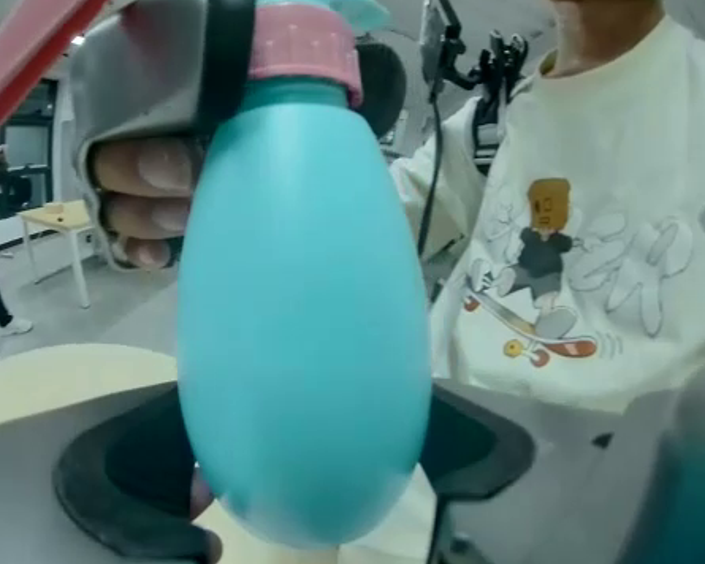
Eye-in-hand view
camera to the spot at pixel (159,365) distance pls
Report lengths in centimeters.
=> 51.4cm
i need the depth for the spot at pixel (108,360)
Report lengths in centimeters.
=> 44.0cm
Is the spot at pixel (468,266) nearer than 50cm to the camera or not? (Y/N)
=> Y
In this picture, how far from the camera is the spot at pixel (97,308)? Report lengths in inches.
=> 55.6in
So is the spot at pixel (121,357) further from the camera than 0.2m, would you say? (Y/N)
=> Y
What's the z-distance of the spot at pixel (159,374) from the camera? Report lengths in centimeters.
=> 48.9cm
